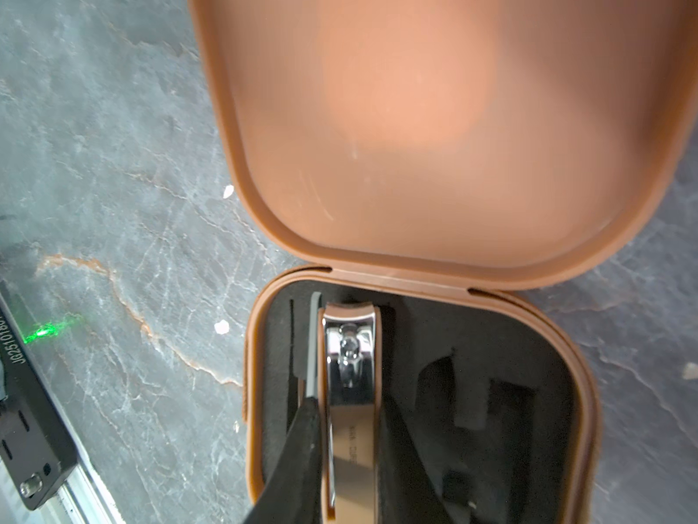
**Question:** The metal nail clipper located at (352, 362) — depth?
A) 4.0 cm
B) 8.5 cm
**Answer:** B)

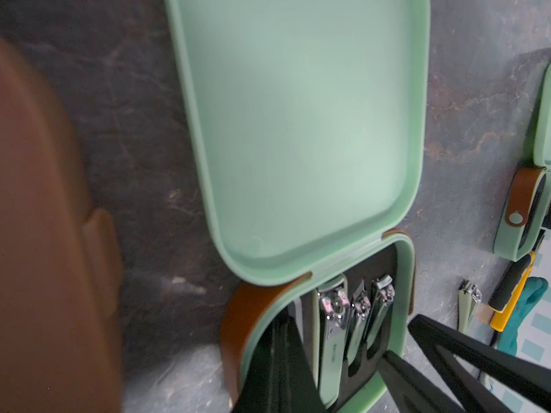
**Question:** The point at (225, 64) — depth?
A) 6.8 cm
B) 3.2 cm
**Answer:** A)

